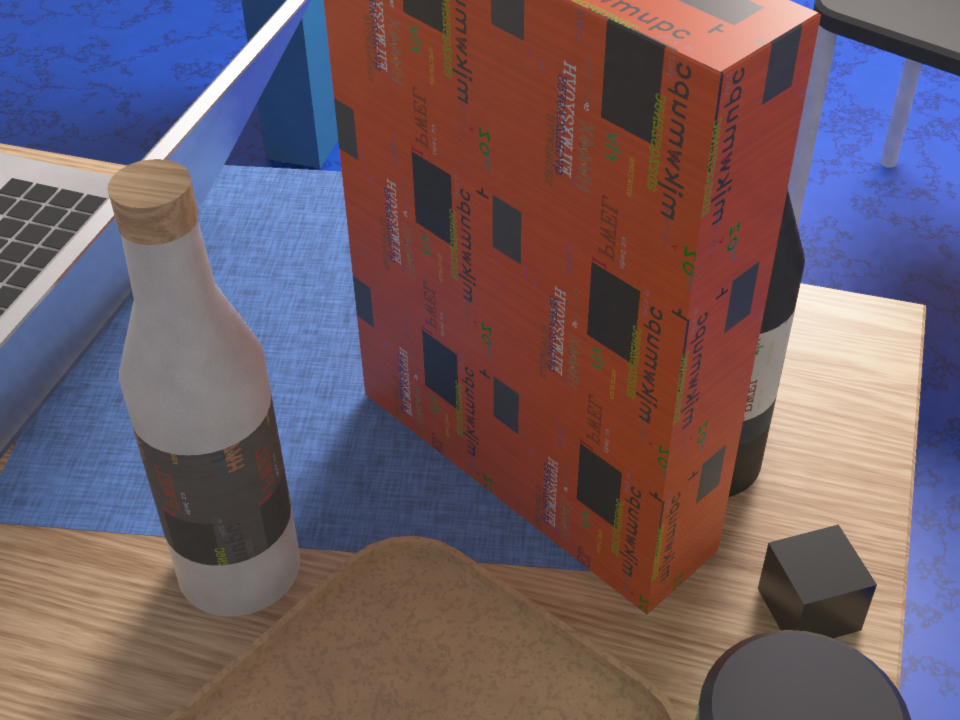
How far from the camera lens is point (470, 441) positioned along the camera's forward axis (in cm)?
64.9

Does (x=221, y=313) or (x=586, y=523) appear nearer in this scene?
(x=221, y=313)

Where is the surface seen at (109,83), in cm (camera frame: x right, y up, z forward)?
(-68.7, 51.3, 237.9)

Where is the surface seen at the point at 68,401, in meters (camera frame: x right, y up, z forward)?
(-0.229, -0.023, 0.713)

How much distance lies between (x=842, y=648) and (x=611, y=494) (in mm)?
139

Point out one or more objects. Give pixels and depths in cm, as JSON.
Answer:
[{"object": "box", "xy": [572, 249], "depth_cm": 50.5}, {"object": "bottle", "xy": [200, 404], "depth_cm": 51.2}]

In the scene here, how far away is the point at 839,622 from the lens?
0.588 metres

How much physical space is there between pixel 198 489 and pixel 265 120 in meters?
1.673

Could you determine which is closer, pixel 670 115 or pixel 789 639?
pixel 670 115

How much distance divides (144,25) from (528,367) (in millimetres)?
2177

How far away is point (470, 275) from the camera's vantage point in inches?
22.44

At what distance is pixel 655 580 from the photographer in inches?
23.26

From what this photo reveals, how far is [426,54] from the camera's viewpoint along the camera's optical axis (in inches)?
20.13

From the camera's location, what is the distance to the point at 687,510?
57.4cm

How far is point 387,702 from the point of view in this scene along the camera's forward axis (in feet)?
1.875

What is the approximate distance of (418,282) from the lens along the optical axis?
1.992 feet

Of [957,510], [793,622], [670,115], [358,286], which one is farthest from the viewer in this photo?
[957,510]

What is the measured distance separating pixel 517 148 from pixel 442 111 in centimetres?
4.3
